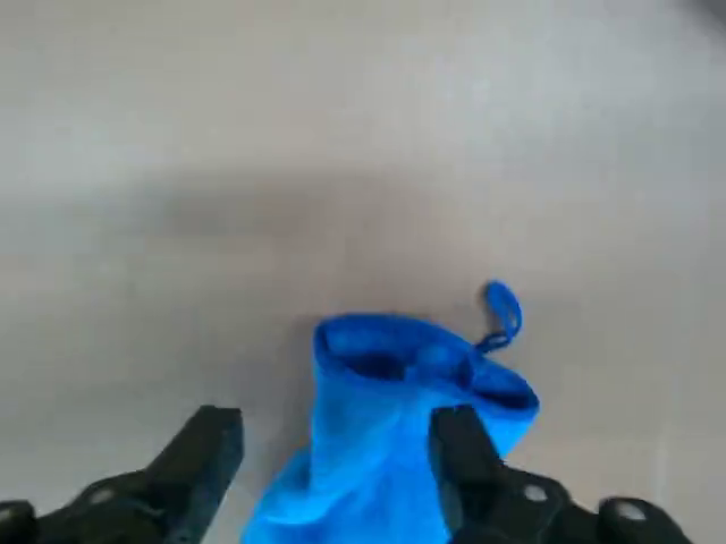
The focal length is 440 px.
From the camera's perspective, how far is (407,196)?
0.20m

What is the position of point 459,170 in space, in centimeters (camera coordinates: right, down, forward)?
(4.2, -4.7, 19.6)

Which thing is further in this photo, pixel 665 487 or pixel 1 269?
pixel 665 487

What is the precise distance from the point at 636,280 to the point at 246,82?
0.659 ft

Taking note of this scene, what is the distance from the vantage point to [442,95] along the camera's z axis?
7.37 inches

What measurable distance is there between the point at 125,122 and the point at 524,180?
0.18 metres

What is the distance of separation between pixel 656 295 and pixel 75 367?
29.3 centimetres

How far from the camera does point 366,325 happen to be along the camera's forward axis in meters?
0.20

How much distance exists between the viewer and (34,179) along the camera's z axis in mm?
198

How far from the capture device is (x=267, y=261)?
0.21m

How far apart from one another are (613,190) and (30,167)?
0.865ft

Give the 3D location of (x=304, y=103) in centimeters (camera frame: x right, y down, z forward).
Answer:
(-2.7, -7.5, 18.8)

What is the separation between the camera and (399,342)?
0.20 meters

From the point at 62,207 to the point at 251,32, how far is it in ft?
0.39

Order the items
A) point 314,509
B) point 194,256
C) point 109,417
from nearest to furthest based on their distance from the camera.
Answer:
1. point 314,509
2. point 194,256
3. point 109,417

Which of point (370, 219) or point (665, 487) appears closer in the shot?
point (370, 219)

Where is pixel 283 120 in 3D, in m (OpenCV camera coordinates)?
(-0.036, -0.068, 0.190)

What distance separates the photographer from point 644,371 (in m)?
0.22

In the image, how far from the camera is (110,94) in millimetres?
187

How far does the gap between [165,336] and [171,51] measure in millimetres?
131

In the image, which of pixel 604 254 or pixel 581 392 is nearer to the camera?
pixel 604 254

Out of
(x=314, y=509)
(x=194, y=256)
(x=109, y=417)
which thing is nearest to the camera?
(x=314, y=509)

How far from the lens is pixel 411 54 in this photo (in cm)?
18.3
